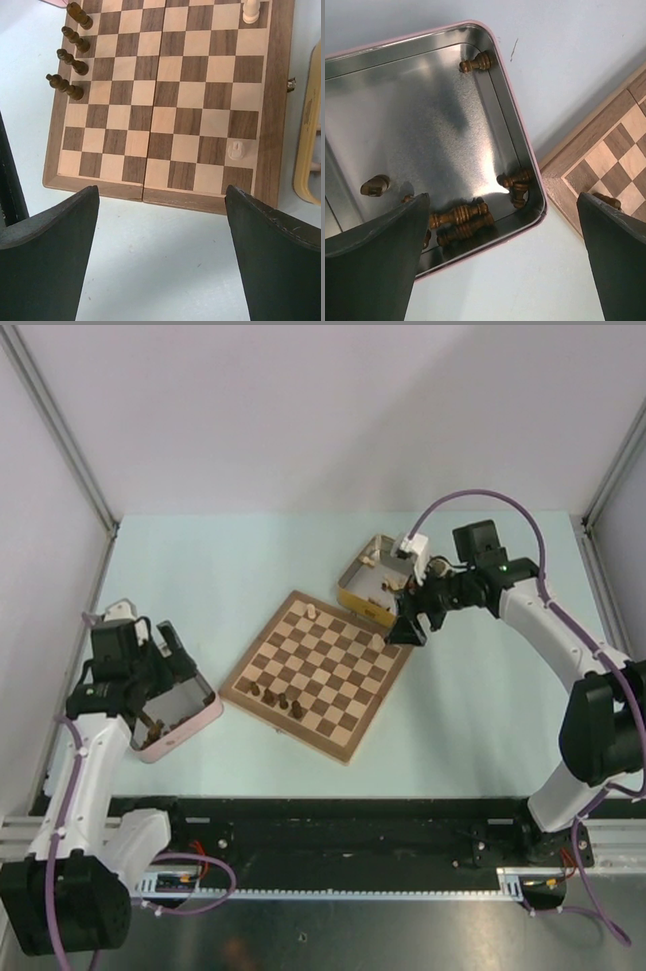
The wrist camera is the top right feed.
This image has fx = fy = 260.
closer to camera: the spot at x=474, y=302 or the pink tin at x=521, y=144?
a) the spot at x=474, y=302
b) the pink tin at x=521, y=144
b) the pink tin at x=521, y=144
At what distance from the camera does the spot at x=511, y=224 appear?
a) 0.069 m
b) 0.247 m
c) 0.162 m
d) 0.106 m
b) 0.247 m
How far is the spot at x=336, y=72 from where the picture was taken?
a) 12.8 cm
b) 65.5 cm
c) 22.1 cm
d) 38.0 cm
c) 22.1 cm
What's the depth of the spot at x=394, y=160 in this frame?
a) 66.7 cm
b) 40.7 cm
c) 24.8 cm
c) 24.8 cm
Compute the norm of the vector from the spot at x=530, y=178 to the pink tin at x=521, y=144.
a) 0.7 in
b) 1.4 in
b) 1.4 in
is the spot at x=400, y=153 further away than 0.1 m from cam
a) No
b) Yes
b) Yes
